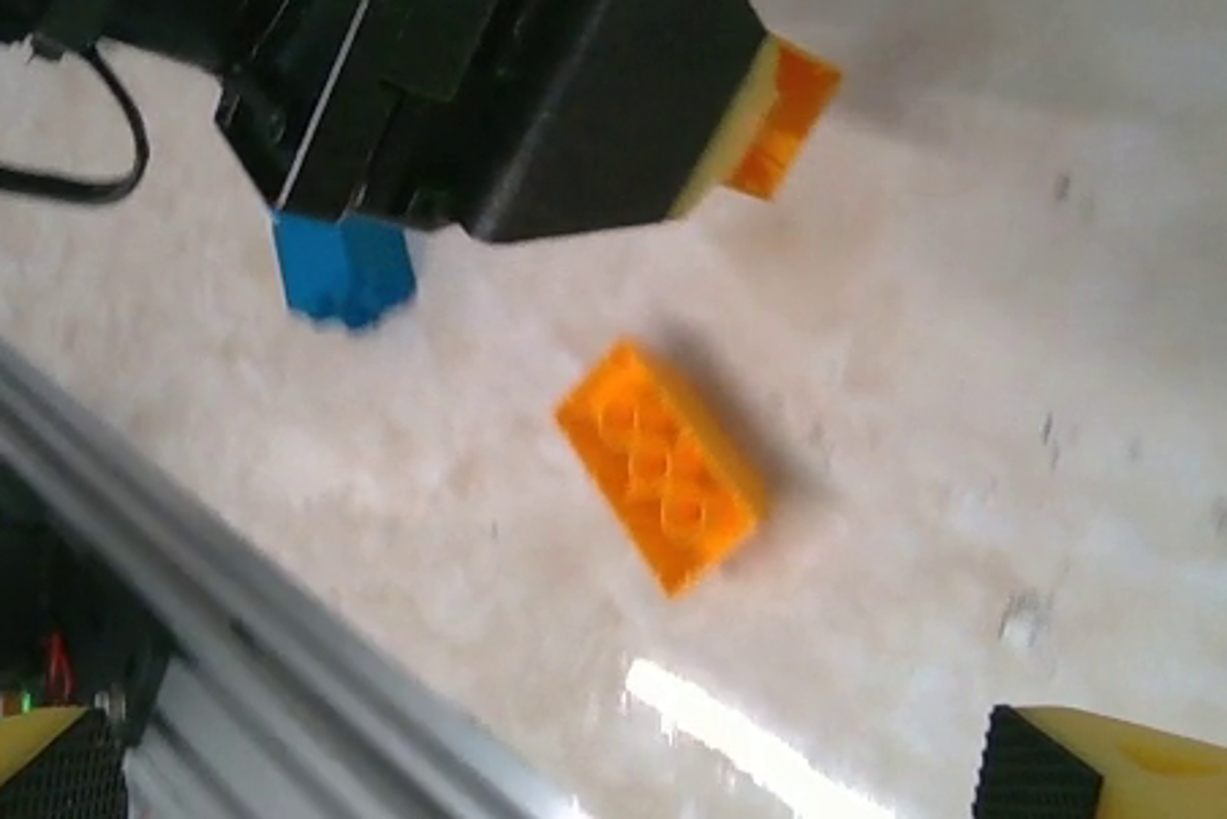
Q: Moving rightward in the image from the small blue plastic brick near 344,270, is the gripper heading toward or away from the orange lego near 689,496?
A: Toward.
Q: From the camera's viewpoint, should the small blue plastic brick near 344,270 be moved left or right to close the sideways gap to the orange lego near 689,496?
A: Right.
